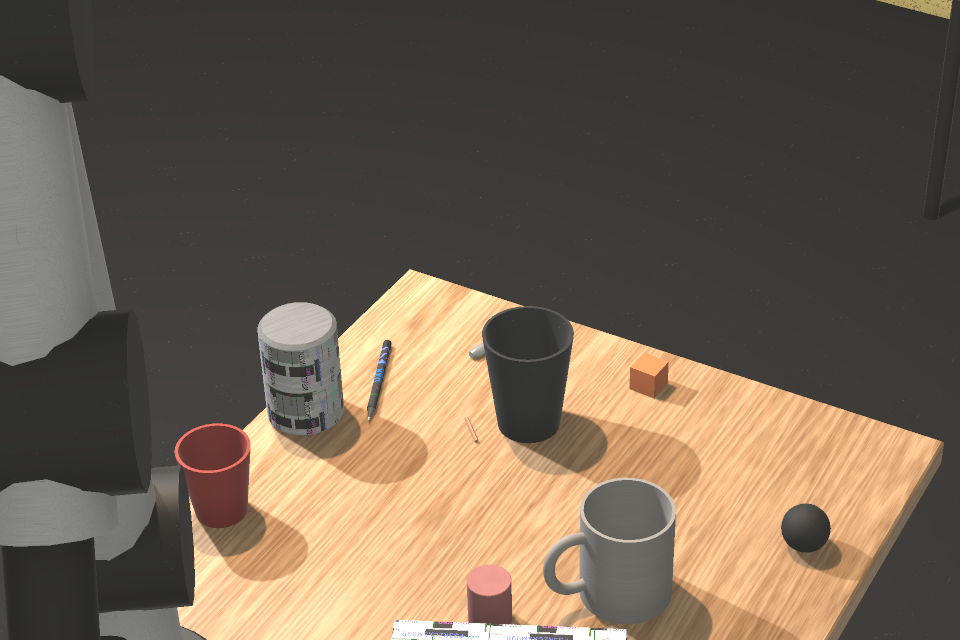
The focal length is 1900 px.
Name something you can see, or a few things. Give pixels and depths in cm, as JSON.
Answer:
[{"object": "can", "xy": [301, 368], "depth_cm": 176.0}, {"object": "mug", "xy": [619, 565], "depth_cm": 156.6}]

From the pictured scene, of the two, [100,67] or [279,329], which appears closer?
[279,329]

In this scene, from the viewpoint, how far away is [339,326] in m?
3.17

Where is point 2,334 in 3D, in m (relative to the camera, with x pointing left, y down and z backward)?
(0.262, 0.008, -1.041)

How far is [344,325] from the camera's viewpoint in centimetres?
317.5

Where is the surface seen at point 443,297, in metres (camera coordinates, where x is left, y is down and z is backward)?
(0.038, -0.024, -1.987)

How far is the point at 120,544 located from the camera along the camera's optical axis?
53.97 inches

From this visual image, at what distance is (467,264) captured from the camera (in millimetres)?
3308

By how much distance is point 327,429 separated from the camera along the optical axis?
1814 millimetres

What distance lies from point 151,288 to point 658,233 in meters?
0.89

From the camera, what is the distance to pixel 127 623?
1.43 meters

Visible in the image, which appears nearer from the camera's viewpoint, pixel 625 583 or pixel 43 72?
pixel 43 72

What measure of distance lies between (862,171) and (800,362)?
23.55 inches

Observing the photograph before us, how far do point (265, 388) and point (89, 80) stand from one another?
2.487 ft

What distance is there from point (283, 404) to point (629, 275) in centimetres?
155.2

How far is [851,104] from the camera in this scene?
3.71m

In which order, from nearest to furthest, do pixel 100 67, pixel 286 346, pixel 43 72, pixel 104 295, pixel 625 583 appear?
pixel 43 72, pixel 104 295, pixel 625 583, pixel 286 346, pixel 100 67

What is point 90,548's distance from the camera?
1.09 meters
